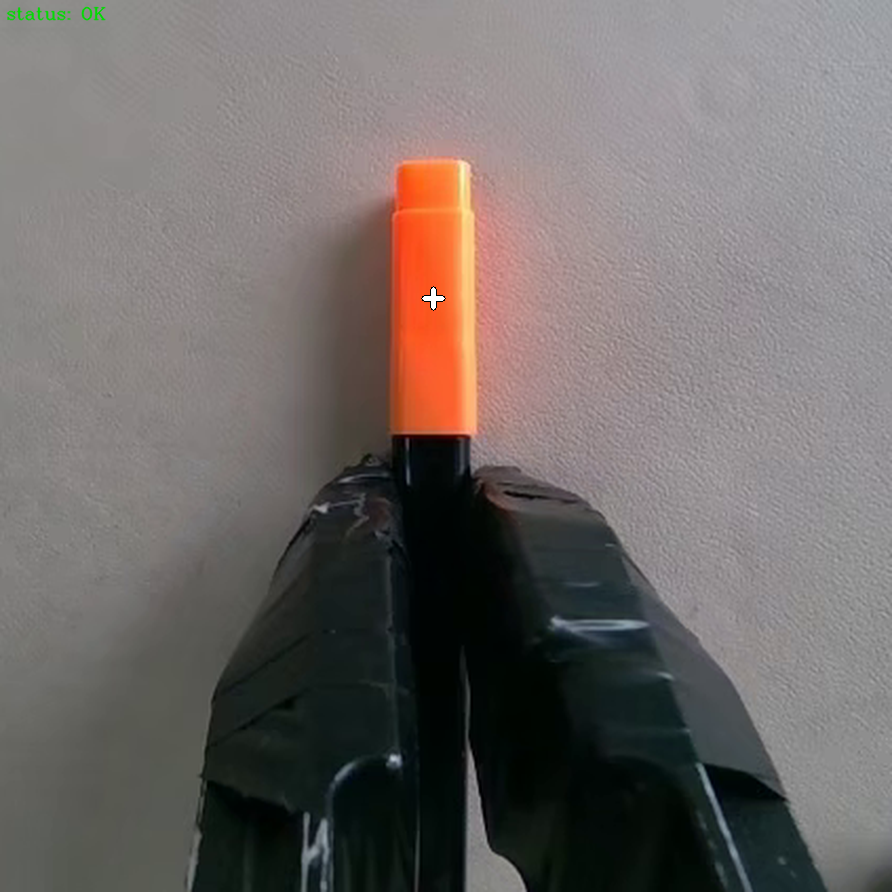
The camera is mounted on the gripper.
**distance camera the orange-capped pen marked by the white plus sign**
9.8 centimetres

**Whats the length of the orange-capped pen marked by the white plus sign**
3.2 centimetres

